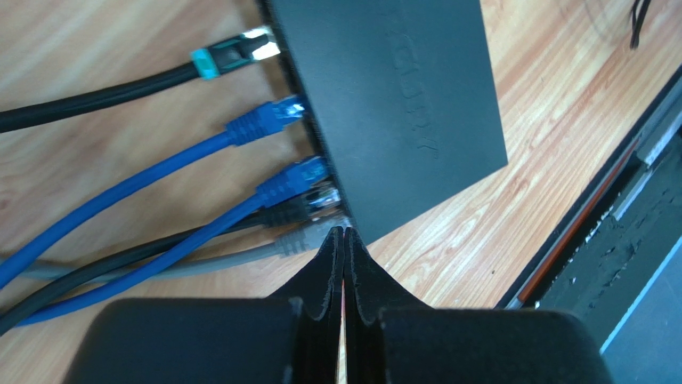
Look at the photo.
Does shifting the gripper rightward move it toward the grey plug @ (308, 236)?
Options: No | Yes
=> No
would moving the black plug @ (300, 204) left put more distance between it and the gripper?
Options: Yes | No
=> Yes
